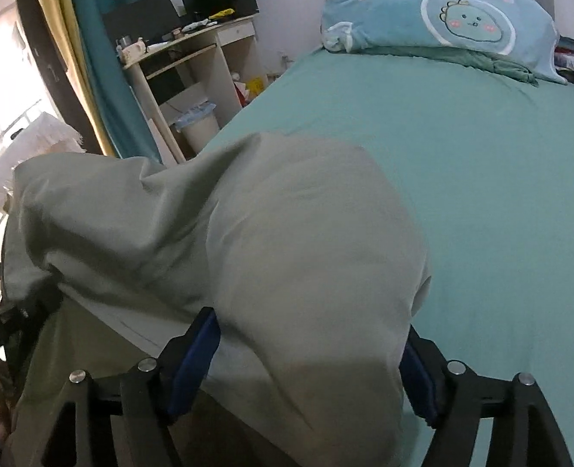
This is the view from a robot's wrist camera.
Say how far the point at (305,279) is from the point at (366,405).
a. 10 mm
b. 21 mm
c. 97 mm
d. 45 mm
d. 45 mm
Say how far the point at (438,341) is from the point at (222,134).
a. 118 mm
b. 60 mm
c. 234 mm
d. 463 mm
d. 463 mm
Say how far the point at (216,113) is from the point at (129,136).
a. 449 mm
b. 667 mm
b. 667 mm
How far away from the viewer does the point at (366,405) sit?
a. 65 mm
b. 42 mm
a. 65 mm
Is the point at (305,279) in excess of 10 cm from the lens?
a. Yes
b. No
b. No
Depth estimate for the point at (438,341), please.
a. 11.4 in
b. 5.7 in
b. 5.7 in
